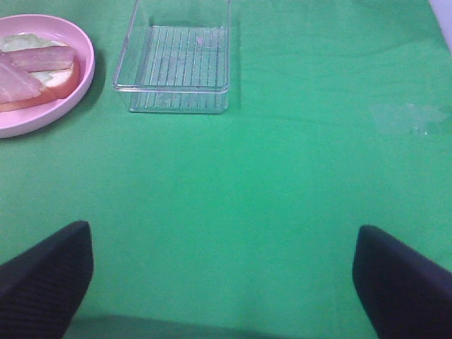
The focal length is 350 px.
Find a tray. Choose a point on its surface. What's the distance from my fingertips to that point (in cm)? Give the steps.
Where the fingertips would meet: at (226, 248), depth ≈ 12.0 cm
Tray: at (177, 70), depth ≈ 47.3 cm
Forward = object depth − fingertip depth = 47.3 − 12.0 = 35.3 cm
Right of the fingertips ≈ -6.5 cm
Down from the fingertips ≈ -14.6 cm
Distance = √(forward² + right² + down²) = √(35.3² + (-6.5)² + (-14.6)²) = 38.7 cm
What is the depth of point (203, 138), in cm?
40.8
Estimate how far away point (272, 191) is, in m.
0.37
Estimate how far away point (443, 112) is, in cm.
43.4
